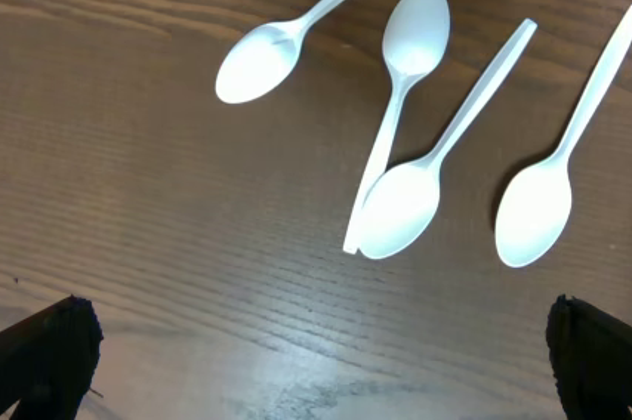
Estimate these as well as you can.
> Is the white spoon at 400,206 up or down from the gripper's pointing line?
Move down.
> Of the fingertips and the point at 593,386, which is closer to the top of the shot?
The fingertips are nearer the top of the shot than the point at 593,386.
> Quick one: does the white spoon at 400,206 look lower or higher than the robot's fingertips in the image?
The white spoon at 400,206 is higher in the image.
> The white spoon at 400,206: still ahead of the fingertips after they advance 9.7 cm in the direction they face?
Yes.
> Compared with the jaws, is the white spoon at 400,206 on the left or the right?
Pretty sure it's right.
